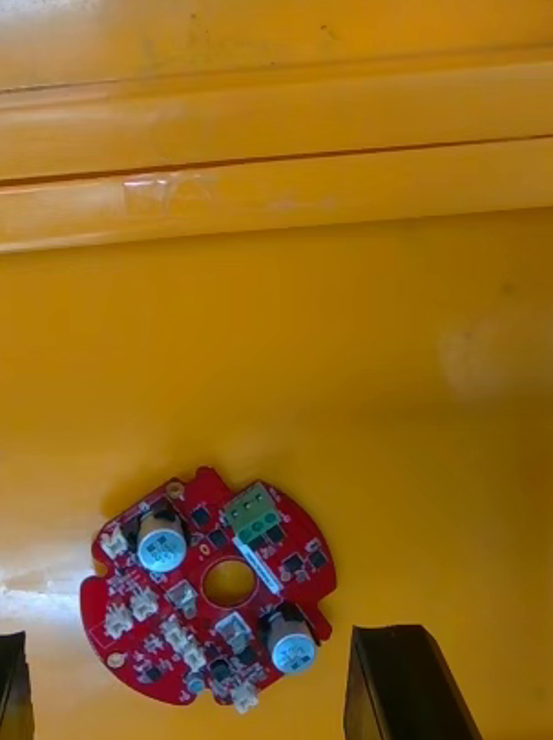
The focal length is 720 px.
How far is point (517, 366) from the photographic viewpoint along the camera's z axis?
250 millimetres

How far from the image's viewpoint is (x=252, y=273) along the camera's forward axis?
22.9 cm

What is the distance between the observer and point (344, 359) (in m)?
0.243

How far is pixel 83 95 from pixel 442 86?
0.108 m

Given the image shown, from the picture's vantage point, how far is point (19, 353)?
0.231 metres

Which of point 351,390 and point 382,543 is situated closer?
point 351,390

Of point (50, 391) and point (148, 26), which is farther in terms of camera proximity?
point (50, 391)

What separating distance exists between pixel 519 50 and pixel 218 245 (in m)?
0.106

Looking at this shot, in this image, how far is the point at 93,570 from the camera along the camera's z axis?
10.35 inches

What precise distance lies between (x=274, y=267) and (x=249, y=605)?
12.4 cm

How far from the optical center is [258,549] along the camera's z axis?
25.9cm

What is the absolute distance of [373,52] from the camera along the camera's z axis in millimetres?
207

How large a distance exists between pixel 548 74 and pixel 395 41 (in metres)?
0.068

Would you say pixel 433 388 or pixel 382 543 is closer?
pixel 433 388

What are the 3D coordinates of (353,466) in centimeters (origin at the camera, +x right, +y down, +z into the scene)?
(2.6, 3.3, 25.9)

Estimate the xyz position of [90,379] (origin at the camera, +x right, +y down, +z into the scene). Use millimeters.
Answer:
(-63, 3, 237)

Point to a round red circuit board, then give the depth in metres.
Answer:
[210, 611], 0.262 metres

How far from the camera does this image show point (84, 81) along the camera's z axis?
202 mm
